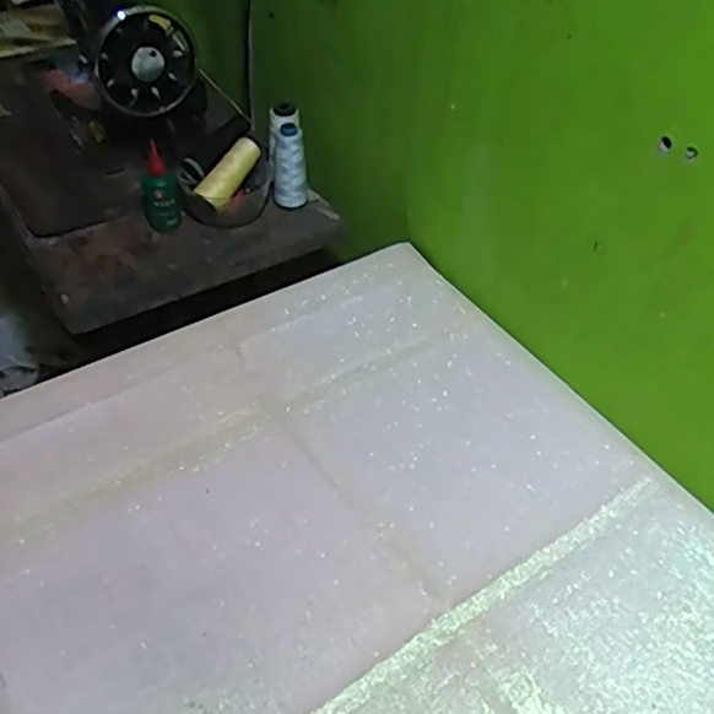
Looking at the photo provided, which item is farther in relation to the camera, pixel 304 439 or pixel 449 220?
pixel 449 220

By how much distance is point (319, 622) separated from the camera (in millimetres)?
582

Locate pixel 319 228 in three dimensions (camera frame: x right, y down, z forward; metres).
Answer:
(-0.053, -0.181, 1.001)

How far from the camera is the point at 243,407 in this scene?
744mm

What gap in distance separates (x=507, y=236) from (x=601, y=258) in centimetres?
16.2

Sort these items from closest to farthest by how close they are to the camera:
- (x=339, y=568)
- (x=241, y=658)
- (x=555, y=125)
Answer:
(x=241, y=658) < (x=339, y=568) < (x=555, y=125)

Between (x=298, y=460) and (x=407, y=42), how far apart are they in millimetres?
505

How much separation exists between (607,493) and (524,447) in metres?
0.090

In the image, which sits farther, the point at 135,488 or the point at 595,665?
the point at 135,488

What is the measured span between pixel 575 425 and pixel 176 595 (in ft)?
1.403

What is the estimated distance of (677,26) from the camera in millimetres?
538

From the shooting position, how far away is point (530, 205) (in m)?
0.754

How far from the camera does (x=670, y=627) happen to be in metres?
0.592

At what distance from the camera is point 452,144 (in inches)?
33.11

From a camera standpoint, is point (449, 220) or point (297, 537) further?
point (449, 220)

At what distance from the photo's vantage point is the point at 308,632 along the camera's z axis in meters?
0.576

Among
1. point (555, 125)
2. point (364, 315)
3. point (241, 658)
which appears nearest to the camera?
point (241, 658)

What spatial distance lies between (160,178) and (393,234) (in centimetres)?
31.7

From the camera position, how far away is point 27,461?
68.5 cm

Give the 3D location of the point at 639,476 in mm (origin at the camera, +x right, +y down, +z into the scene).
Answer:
(277, 117, 695)

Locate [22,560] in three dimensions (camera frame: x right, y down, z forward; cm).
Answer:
(-28.9, 17.5, 61.3)

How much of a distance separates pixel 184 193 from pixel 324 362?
33.5 centimetres

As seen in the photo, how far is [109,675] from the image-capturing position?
547 millimetres
